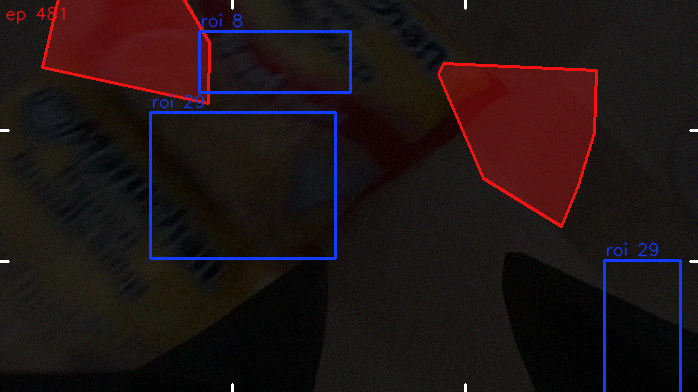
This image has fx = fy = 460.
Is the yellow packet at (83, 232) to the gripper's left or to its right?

Left.

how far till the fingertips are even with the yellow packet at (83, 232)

Approximately 6cm.

